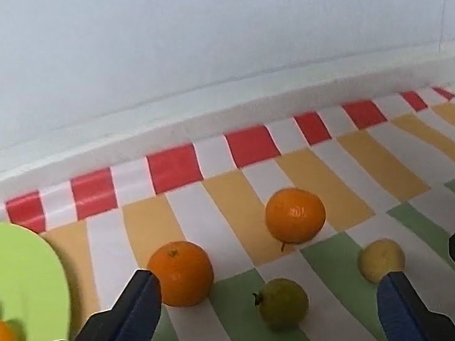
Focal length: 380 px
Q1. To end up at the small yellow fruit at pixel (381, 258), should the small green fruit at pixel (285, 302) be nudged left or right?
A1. right

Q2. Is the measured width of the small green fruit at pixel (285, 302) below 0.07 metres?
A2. yes

